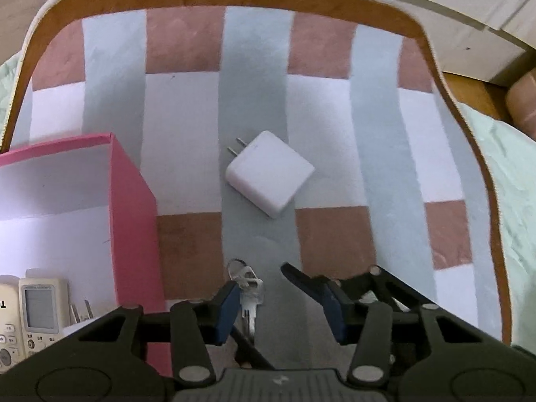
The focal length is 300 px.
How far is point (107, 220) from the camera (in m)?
0.223
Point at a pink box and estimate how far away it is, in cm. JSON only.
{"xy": [133, 220], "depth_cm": 16.2}
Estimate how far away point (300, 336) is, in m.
0.231
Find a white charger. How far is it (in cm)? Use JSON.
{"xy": [269, 178], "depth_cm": 23.3}
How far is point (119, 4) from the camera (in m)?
0.179
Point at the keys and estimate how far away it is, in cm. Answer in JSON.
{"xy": [248, 288], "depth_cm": 23.1}
